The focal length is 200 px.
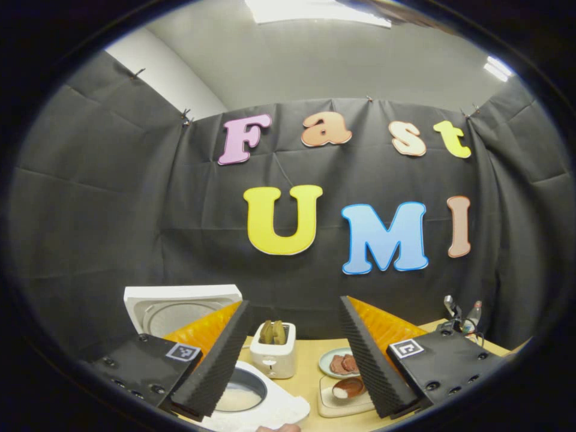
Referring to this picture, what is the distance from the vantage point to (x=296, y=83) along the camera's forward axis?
180.9cm

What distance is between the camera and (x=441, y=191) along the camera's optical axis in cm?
64.8

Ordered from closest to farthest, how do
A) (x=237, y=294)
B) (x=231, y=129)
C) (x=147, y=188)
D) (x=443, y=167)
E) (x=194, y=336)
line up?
(x=194, y=336)
(x=237, y=294)
(x=443, y=167)
(x=147, y=188)
(x=231, y=129)

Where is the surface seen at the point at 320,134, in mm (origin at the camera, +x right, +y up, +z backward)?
(159, 461, -871)

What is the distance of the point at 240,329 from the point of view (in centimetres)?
11.3

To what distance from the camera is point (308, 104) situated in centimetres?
93.3

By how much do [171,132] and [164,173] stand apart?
34.0cm

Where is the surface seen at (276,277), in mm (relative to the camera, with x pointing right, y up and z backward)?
(-50, -294, -770)

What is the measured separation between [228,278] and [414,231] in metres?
0.833

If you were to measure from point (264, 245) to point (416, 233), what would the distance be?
638 millimetres

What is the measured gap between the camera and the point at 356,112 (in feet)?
2.785

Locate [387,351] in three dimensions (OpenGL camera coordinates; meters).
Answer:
(0.050, -0.078, -0.063)

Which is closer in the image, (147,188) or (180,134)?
(147,188)

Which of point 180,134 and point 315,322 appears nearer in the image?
point 315,322

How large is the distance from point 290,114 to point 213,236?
836 mm

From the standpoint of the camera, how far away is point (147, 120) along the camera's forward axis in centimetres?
74.8

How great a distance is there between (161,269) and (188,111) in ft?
4.146

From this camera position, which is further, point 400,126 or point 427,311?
point 400,126

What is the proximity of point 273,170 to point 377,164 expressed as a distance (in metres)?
0.477

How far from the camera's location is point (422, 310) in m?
0.587

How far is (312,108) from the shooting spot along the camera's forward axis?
3.017ft

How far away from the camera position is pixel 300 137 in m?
0.886

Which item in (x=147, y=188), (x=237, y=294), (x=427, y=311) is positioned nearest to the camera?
(x=237, y=294)
